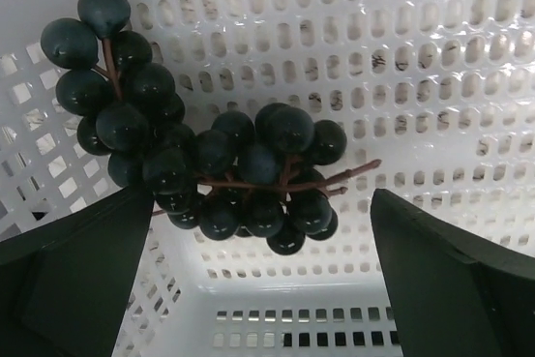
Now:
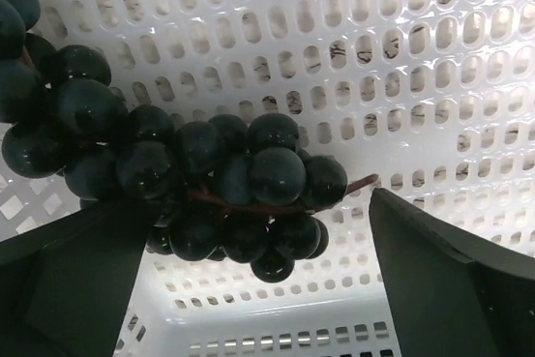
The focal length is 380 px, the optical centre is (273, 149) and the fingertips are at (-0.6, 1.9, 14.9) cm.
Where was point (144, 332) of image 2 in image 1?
[179, 294]
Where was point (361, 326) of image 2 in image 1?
[374, 308]
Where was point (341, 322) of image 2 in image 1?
[355, 303]
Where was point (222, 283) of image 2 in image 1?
[252, 258]
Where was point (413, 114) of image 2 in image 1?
[440, 120]
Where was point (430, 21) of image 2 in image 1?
[461, 39]
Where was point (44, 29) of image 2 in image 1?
[134, 23]
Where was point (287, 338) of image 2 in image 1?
[306, 313]
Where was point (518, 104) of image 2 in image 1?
[534, 116]
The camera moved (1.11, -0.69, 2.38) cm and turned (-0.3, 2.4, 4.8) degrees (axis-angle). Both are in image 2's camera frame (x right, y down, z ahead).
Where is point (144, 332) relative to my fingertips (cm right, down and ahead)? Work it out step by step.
In image 1: (179, 294)
Lens distortion: small
With the camera's turn undone = (179, 294) rotated by (0.3, -2.4, -4.8) degrees = (175, 301)
Shift in x = 175 - 144 = 31 px
Pixels from centre = 175 - 273 = -98 px
Depth = (focal length * move right - pixels from centre * move ahead) / shift = (380 * 1.11 - (-98) * 2.38) / 31 = (421.8 - (-233.24)) / 31 = 655.04 / 31 = 21.1 cm
Right of the camera = (x - centre x) * depth / focal length = (144 - 273) * 21.1 / 380 = -7.2 cm
Down from the camera = (y - centre y) * depth / focal length = (332 - 149) * 21.1 / 380 = 10.2 cm
Offset = (right, down, depth) - fingertips = (-7.2, 10.2, 21.1) - (-0.6, 1.9, 14.9) = (-6.6, 8.3, 6.2) cm
Between the fingers? no
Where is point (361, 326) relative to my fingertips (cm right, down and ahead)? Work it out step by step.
In image 1: (374, 308)
Lens distortion: small
With the camera's turn undone = (374, 308) rotated by (0.3, -2.4, -4.8) degrees = (370, 296)
Shift in y = 296 - 326 = -30 px
Pixels from centre = 296 - 149 = 147 px
Depth = (focal length * move down - pixels from centre * move ahead) / shift = (380 * (-0.69) - 147 * 2.38) / (-30) = (-262.2 - 349.86) / (-30) = -612.06 / (-30) = 20.4 cm
Right of the camera = (x - centre x) * depth / focal length = (361 - 273) * 20.4 / 380 = 4.7 cm
Down from the camera = (y - centre y) * depth / focal length = (326 - 149) * 20.4 / 380 = 9.5 cm
Offset = (right, down, depth) - fingertips = (4.7, 9.5, 20.4) - (-0.6, 1.9, 14.9) = (5.3, 7.6, 5.5) cm
Between the fingers? no
